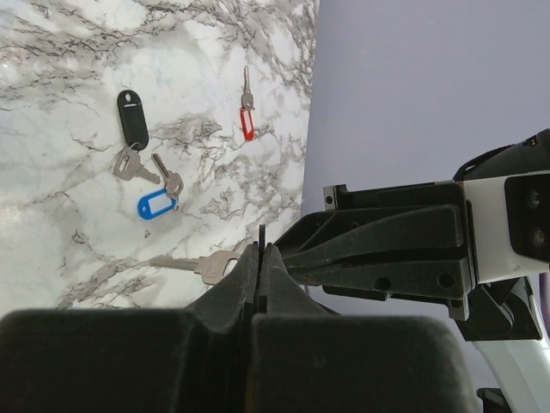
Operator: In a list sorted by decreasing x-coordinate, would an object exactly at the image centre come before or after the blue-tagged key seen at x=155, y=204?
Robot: Before.
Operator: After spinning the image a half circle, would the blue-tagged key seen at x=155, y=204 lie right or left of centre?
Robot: Right.
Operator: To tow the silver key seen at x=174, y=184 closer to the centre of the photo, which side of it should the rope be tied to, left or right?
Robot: Right.
